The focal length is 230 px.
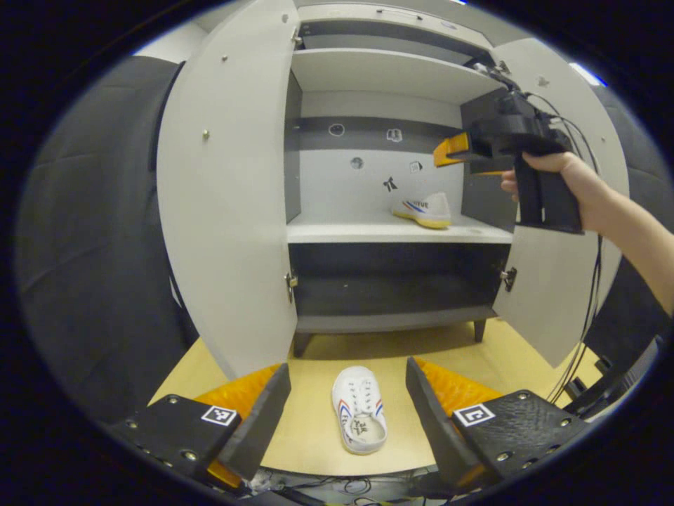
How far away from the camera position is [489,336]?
1.561 ft

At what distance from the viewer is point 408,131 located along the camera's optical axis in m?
0.552

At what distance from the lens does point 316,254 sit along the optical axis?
2.238 ft

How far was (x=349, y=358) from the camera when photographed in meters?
0.471

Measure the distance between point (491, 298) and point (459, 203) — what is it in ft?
1.182

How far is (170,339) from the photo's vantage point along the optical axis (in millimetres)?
725

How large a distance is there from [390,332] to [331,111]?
0.740 m

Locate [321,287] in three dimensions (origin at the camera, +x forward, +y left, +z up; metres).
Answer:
(0.591, 0.041, -0.105)

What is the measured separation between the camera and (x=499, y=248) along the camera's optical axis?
0.443 meters

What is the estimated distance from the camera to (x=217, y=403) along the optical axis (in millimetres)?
80

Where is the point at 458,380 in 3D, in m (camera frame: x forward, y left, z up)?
(0.098, -0.071, -0.087)

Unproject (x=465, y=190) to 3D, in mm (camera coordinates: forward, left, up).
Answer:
(603, -407, 227)

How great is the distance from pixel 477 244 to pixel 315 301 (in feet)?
1.557

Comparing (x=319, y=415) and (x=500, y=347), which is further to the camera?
(x=500, y=347)

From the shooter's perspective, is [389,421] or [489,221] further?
[489,221]

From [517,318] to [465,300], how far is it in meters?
0.154

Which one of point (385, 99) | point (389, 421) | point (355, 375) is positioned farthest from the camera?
point (385, 99)

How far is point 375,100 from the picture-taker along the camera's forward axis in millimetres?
518

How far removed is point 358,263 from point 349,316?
26.3 cm

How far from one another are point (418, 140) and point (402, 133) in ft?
0.181

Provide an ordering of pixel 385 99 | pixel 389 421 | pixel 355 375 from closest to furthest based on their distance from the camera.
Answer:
pixel 389 421
pixel 355 375
pixel 385 99

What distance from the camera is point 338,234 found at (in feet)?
1.307

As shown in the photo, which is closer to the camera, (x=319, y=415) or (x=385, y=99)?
(x=319, y=415)
